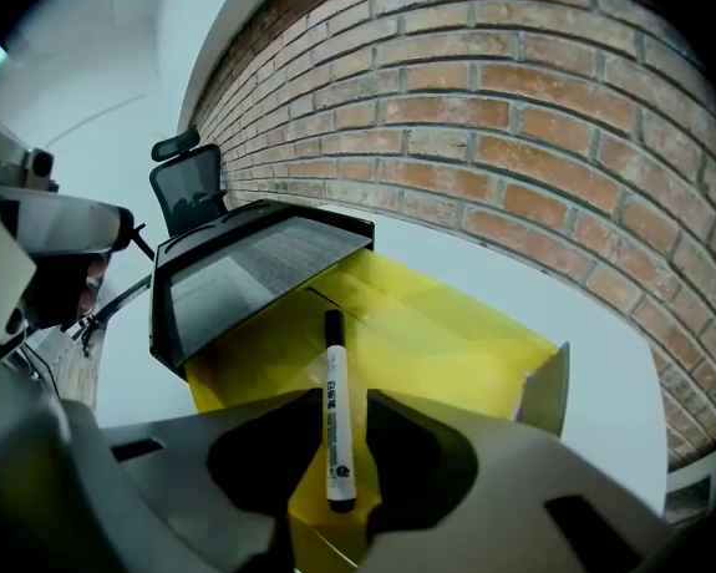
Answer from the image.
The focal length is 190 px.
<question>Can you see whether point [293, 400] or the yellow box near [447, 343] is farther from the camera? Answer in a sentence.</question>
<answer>The yellow box near [447, 343] sits farther back.</answer>
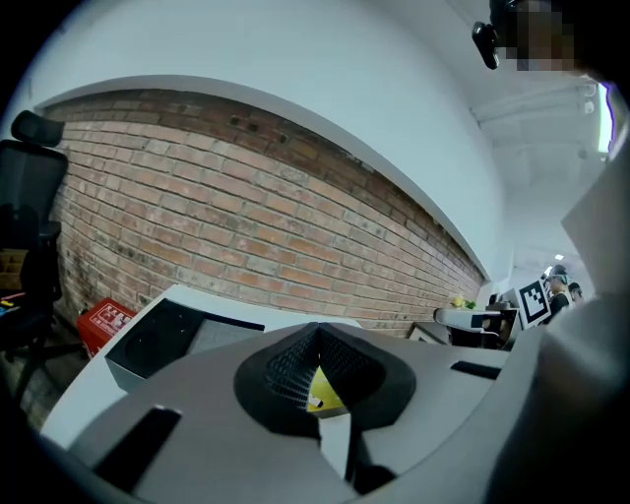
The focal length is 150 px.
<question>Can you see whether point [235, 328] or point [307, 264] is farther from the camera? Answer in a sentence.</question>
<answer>Point [307, 264] sits farther back.</answer>
